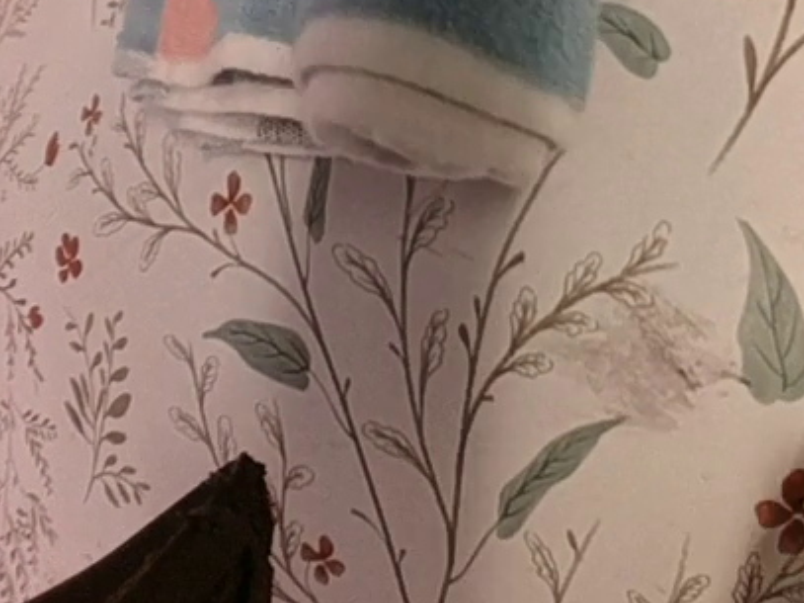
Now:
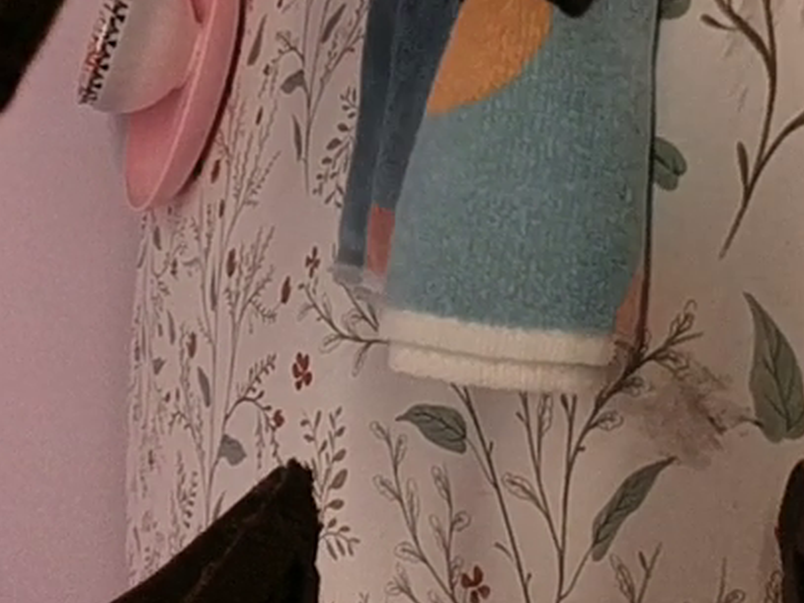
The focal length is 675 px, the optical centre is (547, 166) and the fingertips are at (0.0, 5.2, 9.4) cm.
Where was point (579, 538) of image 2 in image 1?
[480, 510]
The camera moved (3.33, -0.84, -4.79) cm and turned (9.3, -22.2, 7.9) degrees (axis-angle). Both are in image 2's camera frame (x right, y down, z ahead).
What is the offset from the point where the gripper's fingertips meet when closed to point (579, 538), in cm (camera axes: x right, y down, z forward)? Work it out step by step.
In image 1: (480, 510)
Lens distortion: large, but it has little effect on this depth
Without the rotation = (480, 510) rotated by (-9.3, 22.2, -7.9) degrees = (821, 675)
Disparity in x = 821 - 579 = 242 px
Pixels from centre = 821 - 547 = 274 px
Depth = (focal length · move right - pixels from centre · move ahead) / disparity = (675 · 3.33 - 274 · (-4.79)) / 242 = (2247.75 - (-1312.46)) / 242 = 3560.21 / 242 = 14.7 cm
Right of the camera ≈ 0.8 cm
Down from the camera ≈ 9.0 cm
From the fingertips = (right, down, depth) - fingertips = (0.8, 9.0, 14.7) - (0.0, 5.2, 9.4) = (0.8, 3.8, 5.3) cm
Would closing now pinch that exact spot? no
